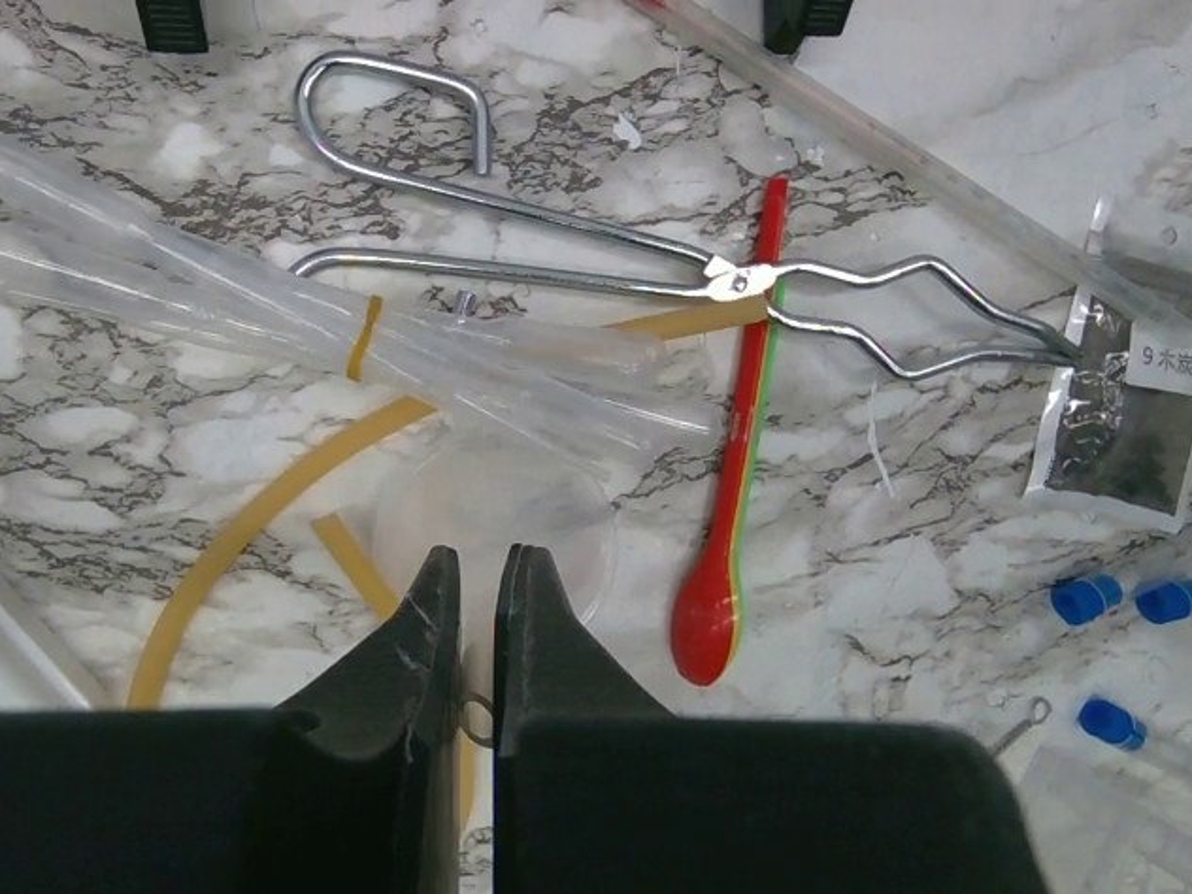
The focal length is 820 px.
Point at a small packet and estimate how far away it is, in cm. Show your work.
Location: (1125, 404)
Endpoints: (1104, 514), (1180, 216)
Size in the image = √((1180 - 1104)² + (514 - 216)²) = 308 px
Real size ≈ 9.6 cm
Depth = focal length × real size / size in the image = 820 × 9.6 / 308 = 25.6 cm
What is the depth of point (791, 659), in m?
0.251
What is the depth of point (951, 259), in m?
0.241
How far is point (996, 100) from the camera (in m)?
0.236
